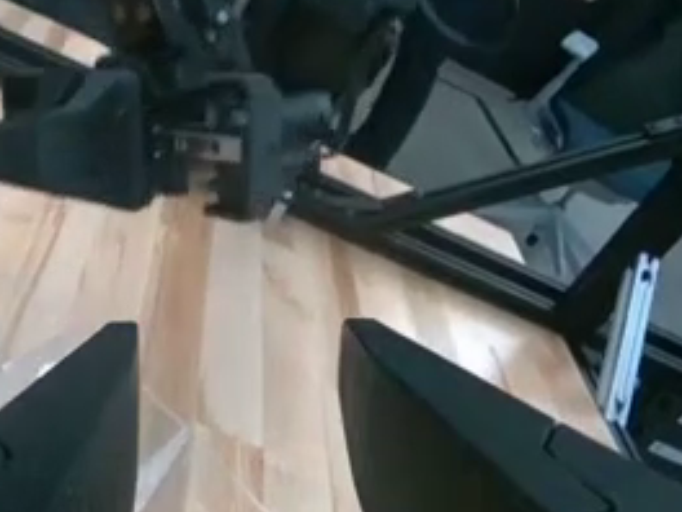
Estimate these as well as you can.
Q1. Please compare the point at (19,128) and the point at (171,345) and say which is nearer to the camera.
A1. The point at (19,128).

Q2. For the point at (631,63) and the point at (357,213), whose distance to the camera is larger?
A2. The point at (631,63).

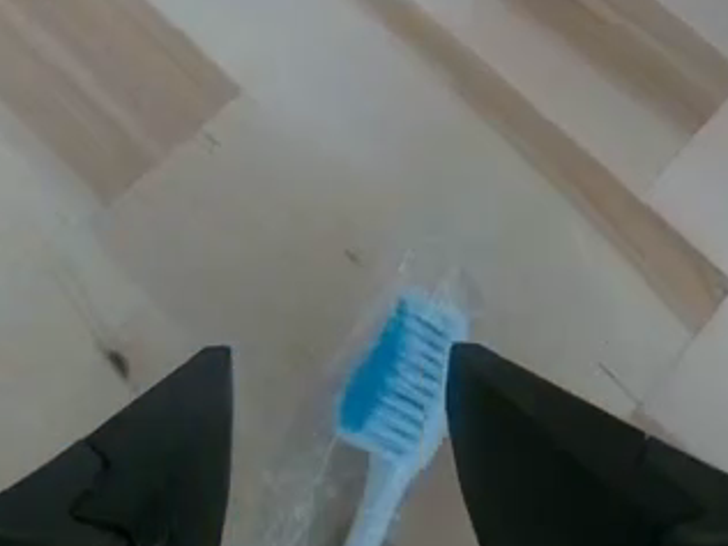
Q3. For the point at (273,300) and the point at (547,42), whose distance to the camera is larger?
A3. The point at (547,42).

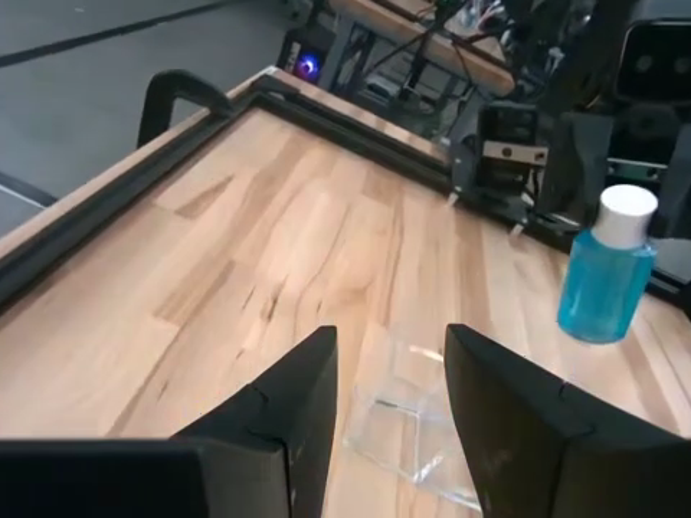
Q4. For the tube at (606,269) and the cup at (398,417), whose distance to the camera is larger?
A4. The cup.

